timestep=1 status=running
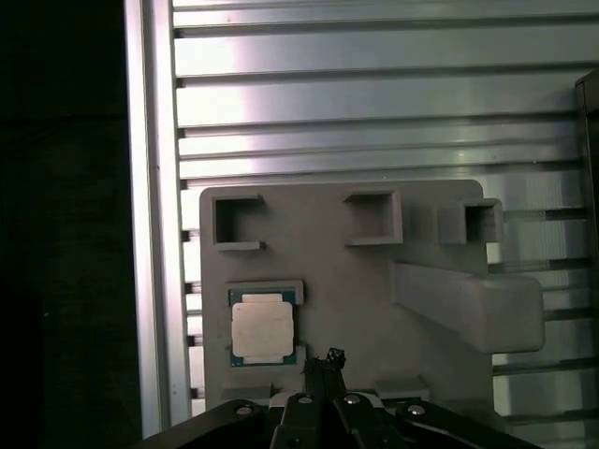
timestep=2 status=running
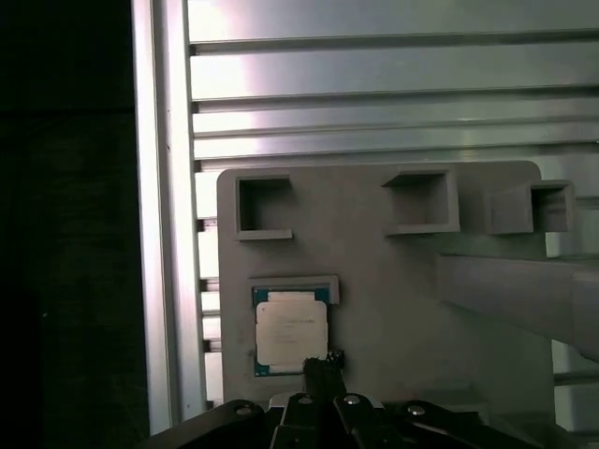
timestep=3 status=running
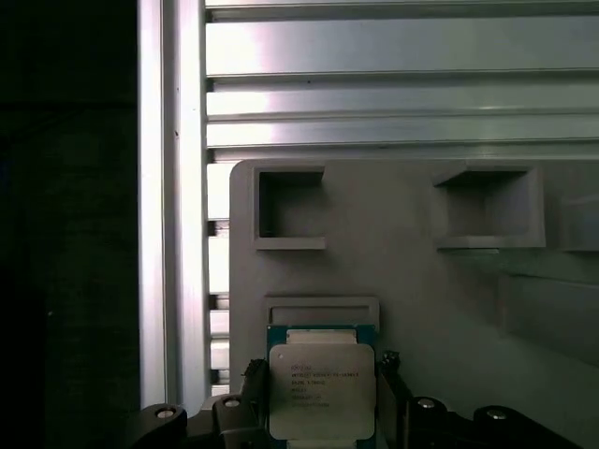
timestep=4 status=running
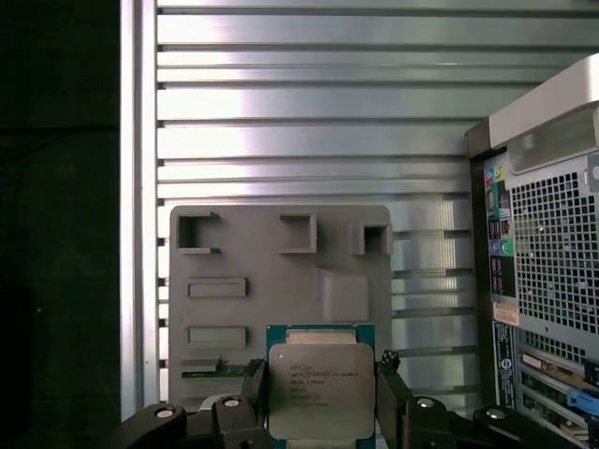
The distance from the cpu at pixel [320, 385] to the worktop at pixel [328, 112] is 11.7 inches.
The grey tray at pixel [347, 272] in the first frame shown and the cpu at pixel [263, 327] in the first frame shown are 2.9 inches apart.
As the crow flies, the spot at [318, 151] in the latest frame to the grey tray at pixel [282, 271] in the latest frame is 5.0 inches.
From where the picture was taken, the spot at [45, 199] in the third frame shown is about 41.3 inches away.
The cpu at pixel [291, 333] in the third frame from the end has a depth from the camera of 8.8 inches.
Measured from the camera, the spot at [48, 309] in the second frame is 41.7 inches away.
